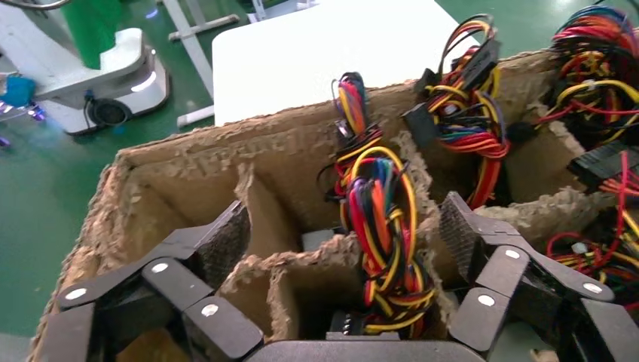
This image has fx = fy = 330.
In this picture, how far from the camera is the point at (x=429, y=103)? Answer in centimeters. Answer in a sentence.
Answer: The camera sees the point at (x=429, y=103) at a depth of 20.4 cm.
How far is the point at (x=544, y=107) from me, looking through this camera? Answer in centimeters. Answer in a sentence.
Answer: From the viewpoint of this photo, the point at (x=544, y=107) is 22.3 cm away.
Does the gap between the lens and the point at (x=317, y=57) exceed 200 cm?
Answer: no
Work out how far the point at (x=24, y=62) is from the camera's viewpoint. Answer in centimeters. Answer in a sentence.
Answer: The z-distance from the camera to the point at (x=24, y=62) is 140.1 cm.
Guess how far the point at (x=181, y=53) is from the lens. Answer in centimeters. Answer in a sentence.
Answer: The camera is separated from the point at (x=181, y=53) by 210.7 cm.
